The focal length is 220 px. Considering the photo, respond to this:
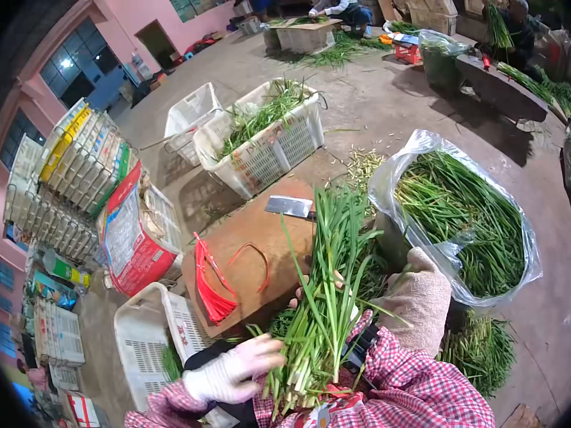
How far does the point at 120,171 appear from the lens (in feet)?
4.310

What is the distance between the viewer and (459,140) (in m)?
0.941

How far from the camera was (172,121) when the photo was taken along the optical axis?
1.565 metres

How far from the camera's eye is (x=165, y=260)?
921 millimetres

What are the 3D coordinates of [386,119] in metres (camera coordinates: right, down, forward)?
(0.648, -0.614, 1.219)

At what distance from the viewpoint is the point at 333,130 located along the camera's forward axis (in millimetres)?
1307

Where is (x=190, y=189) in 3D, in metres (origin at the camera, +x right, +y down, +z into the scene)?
(-0.710, -0.180, 1.528)

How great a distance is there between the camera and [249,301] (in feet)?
2.143

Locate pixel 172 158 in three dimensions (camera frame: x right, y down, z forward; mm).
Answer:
(-1032, -497, 1774)

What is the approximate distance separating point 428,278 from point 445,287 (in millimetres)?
48

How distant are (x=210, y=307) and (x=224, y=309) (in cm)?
4.8

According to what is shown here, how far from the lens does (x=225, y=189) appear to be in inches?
53.59

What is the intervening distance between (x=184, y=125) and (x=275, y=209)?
151.3 cm

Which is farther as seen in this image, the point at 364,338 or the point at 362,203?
the point at 362,203

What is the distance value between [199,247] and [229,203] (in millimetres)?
557

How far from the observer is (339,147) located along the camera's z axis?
1212 millimetres

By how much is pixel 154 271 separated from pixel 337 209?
2.924ft

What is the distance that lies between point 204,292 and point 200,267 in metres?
0.112

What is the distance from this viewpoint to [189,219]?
1.409m
